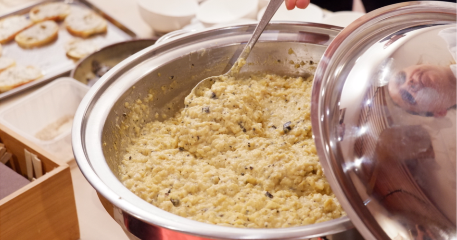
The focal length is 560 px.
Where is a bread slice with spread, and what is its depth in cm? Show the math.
Location: (38, 34)
Opposite edges: (16, 42), (58, 27)
Apparent size = √((58 - 16)² + (42 - 27)²) = 45 px
Physical size ≈ 8.5 cm
Distance = focal length · physical size / apparent size = 560 · 8.5 / 45 = 105.8 cm
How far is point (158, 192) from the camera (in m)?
0.66
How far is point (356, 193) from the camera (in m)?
0.59
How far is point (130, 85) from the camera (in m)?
0.72
